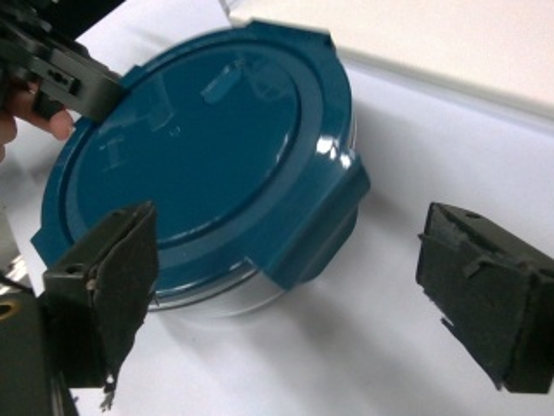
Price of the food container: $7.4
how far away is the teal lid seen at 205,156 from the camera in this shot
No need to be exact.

About 15cm

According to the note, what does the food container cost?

The food container costs $7.4.

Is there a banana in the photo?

No, there isn't one.

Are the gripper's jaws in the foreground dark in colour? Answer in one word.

Yes

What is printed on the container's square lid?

The lid is round, not square.

